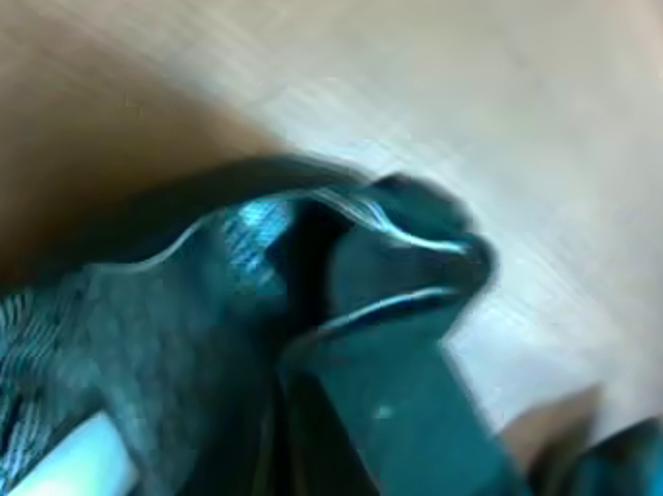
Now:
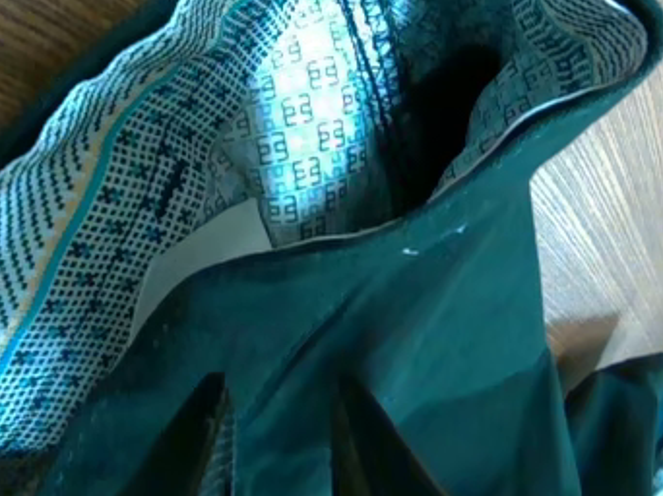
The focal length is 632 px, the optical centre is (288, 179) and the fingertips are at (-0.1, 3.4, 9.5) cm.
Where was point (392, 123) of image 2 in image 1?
[248, 294]
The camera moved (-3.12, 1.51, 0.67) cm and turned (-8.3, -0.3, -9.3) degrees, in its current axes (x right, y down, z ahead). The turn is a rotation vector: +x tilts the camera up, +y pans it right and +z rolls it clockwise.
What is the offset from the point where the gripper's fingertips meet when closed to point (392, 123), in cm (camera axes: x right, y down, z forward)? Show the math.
Same point in image 1: (248, 294)
Lens distortion: small
With the camera's turn undone = (248, 294) rotated by (8.3, 0.3, 9.3) degrees = (241, 194)
Shift in x = 241 - 392 = -151 px
Pixels from centre = 241 - 288 = -47 px
Depth = (focal length · move right - pixels from centre · move ahead) / shift = (632 · (-3.12) - (-47) · 0.67) / (-151) = (-1971.84 - (-31.49)) / (-151) = -1940.35 / (-151) = 12.8 cm
Right of the camera = (x - centre x) · depth / focal length = (392 - 288) · 12.8 / 632 = 2.1 cm
Down from the camera = (y - centre y) · depth / focal length = (123 - 179) · 12.8 / 632 = -1.1 cm
From the fingertips = (right, down, depth) - fingertips = (2.1, -1.1, 12.8) - (-0.1, 3.4, 9.5) = (2.2, -4.5, 3.3) cm
Would the fingertips close on that exact spot? no
